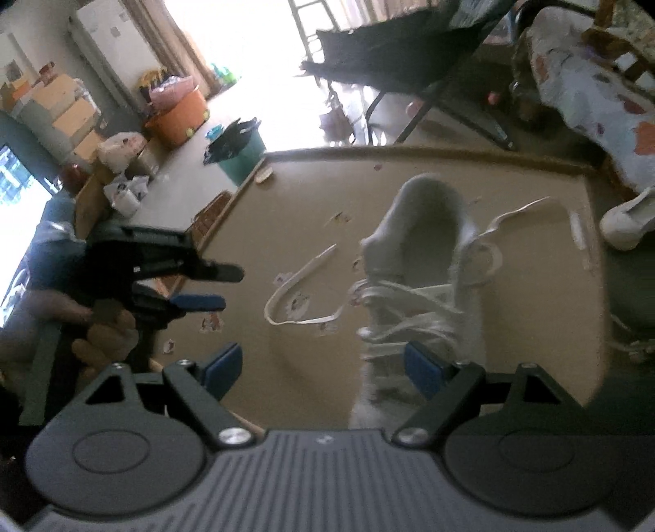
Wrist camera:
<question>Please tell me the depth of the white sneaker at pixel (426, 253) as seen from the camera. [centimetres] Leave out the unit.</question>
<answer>22.5</answer>
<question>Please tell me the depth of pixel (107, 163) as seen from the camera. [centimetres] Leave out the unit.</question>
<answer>163.0</answer>
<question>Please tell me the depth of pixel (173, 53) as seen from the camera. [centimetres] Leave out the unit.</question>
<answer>209.1</answer>
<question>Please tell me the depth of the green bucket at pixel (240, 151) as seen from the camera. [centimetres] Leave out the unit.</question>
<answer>103.3</answer>
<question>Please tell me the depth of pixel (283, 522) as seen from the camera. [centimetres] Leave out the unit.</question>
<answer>3.5</answer>
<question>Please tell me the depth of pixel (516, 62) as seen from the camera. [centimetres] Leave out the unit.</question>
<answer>80.8</answer>
